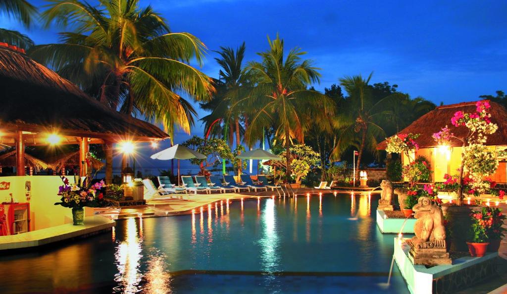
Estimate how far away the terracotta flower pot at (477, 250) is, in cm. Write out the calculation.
Edge pixels: (467, 245), (488, 245)
Actual span ≈ 27.9 cm
Apparent span = 488 - 467 = 21 px
Focal length ≈ 450 px
Depth = focal length * actual span / apparent span = 450 * 27.9 / 21 = 597.9 cm
